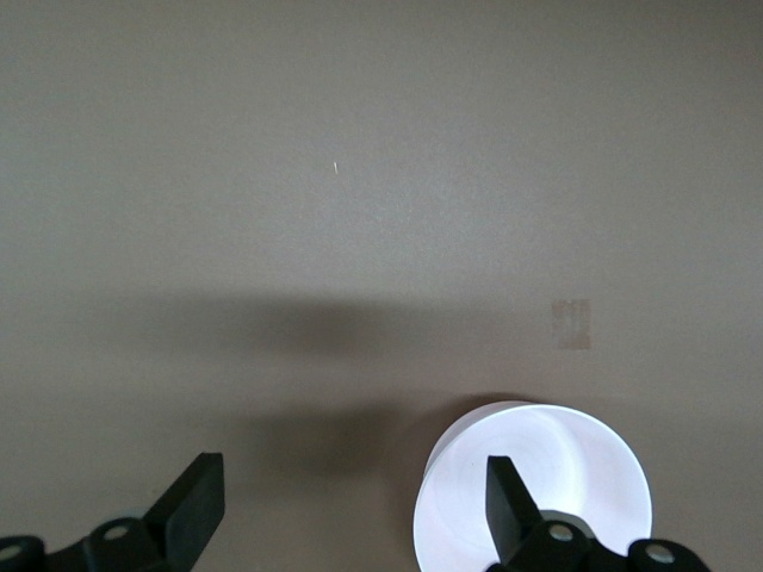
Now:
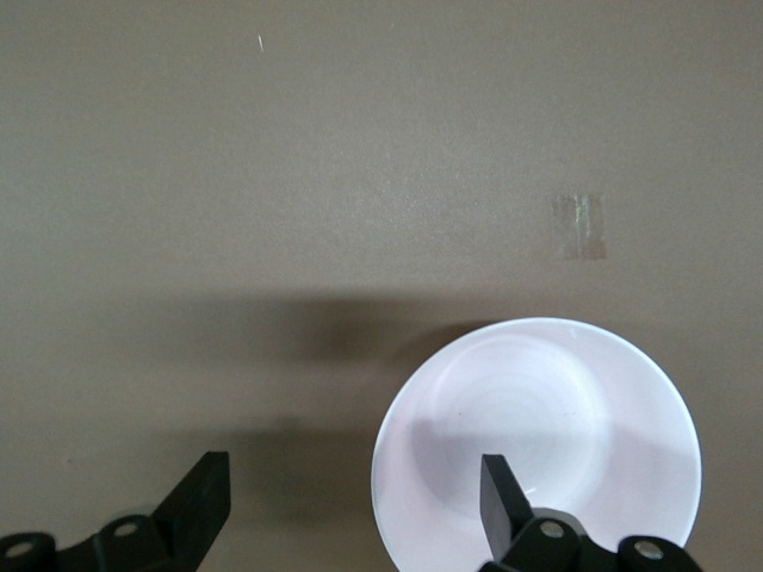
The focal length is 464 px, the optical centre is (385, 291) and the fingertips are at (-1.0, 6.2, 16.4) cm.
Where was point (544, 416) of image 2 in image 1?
[535, 467]
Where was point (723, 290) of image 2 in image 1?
[676, 379]
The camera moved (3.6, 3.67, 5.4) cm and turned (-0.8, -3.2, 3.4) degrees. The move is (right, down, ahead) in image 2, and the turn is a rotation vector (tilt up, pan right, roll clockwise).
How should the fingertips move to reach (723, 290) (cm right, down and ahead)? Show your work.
In image 1: (676, 379)
Lens distortion: small
With the camera's turn undone = (676, 379) rotated by (0.8, 3.2, -3.4) degrees = (717, 357)
Shift in y = 357 - 290 = 67 px
Pixels from centre = 357 - 291 = 66 px
Depth = (focal length * move down - pixels from centre * move ahead) / shift = (464 * 3.67 - 66 * 5.4) / 67 = (1702.88 - 356.4) / 67 = 1346.48 / 67 = 20.1 cm
Right of the camera: about 14.9 cm
Down from the camera: about 0.0 cm
Offset = (right, down, depth) - fingertips = (14.9, 0.0, 20.1) - (-1.0, 6.2, 16.4) = (15.9, -6.2, 3.7) cm
Between the fingers? no
